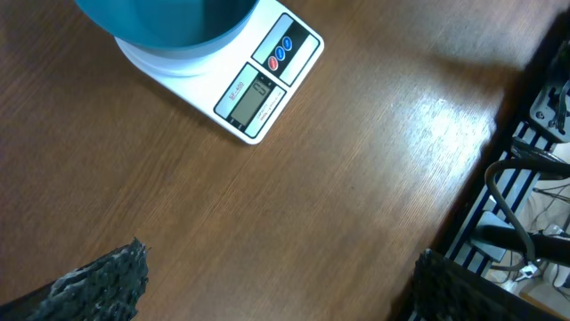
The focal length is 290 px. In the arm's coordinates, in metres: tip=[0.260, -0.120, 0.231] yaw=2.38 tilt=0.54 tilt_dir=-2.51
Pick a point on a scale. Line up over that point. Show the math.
Scale: pixel (238, 80)
Where the gripper would land: (262, 204)
Offset right in the image: about -0.029 m
Offset up in the image: about 0.138 m
Image right, in the arm's axes = (cos(yaw), sin(yaw)) = (cos(2.38), sin(2.38)) = (-0.724, 0.690)
Image up, in the arm's axes = (-sin(yaw), cos(yaw)) = (-0.690, -0.724)
Move = offset right * image right + offset up * image up = -0.029 * (-0.724, 0.690) + 0.138 * (-0.690, -0.724) = (-0.074, -0.120) m
Goal = tip + move = (0.260, -0.120) + (-0.074, -0.120) = (0.186, -0.240) m
Distance to move = sqrt((-0.074)^2 + (-0.120)^2) = 0.141 m
Already lined up (within 0.02 m)? 0.141 >= 0.02, so no
